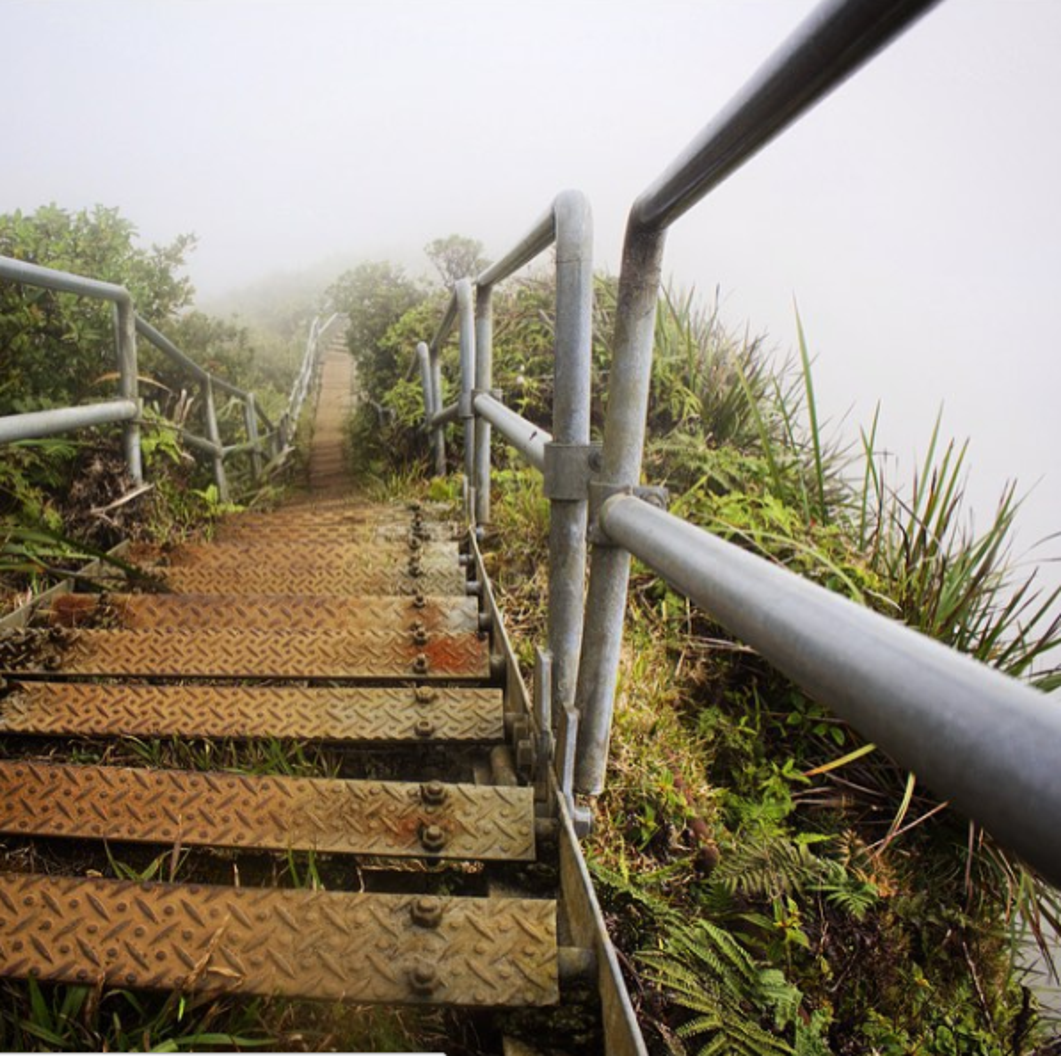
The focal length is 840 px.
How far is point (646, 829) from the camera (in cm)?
74.3
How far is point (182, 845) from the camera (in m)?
0.608
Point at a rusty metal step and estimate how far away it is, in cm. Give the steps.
Location: (265, 612)
Endpoints: (41, 612), (475, 616)
Apparent size = sqrt((475 - 41)**2 + (616 - 612)**2) = 434 px
True size ~ 46.8 cm
Depth = focal length * true size / apparent size = 840 * 46.8 / 434 = 90.6 cm
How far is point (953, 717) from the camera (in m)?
0.280
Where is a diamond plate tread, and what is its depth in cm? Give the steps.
Location: (274, 655)
Endpoints: (0, 662), (487, 658)
Apparent size = sqrt((487 - 0)**2 + (662 - 658)**2) = 487 px
True size ~ 48.2 cm
Depth = focal length * true size / apparent size = 840 * 48.2 / 487 = 83.1 cm
